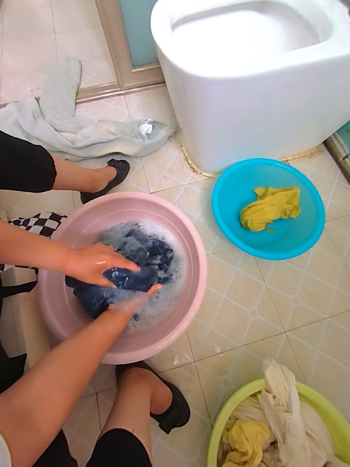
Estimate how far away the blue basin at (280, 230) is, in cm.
62.6
